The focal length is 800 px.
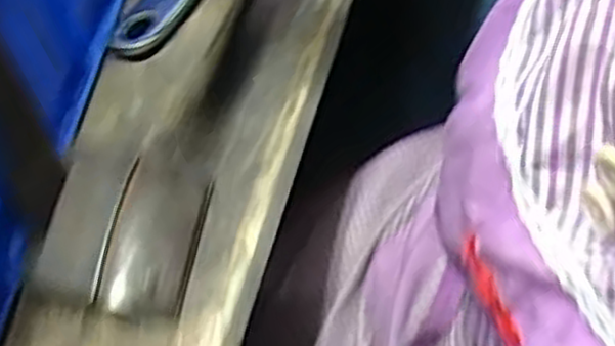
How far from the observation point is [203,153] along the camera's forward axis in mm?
525

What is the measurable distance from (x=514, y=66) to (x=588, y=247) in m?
0.076

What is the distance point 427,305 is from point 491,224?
192 millimetres

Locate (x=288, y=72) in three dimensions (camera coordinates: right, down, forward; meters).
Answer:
(-0.014, -0.070, 0.562)

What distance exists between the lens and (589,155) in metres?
0.295

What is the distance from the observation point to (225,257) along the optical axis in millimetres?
487

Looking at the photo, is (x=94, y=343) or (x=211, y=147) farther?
(x=211, y=147)

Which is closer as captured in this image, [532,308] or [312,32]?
[532,308]

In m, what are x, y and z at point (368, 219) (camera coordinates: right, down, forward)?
(0.048, 0.037, 0.650)

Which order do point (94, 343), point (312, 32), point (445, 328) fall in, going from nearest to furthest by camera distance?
point (94, 343)
point (445, 328)
point (312, 32)

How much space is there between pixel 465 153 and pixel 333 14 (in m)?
0.265

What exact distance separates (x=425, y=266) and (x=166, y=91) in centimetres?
21.3

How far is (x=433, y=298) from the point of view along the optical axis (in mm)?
510

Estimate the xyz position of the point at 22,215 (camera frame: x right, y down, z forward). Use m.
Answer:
(-0.175, 0.026, 0.478)

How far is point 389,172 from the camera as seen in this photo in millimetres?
668

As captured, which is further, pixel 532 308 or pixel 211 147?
pixel 211 147

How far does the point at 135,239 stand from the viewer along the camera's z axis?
1.523 ft

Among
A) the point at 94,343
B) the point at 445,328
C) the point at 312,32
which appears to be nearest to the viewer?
the point at 94,343

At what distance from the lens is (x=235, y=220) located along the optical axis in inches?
19.73

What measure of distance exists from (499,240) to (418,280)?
22.7 cm

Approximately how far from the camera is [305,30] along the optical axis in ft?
1.905

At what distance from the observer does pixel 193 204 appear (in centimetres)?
49.3

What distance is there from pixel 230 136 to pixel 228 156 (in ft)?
0.053
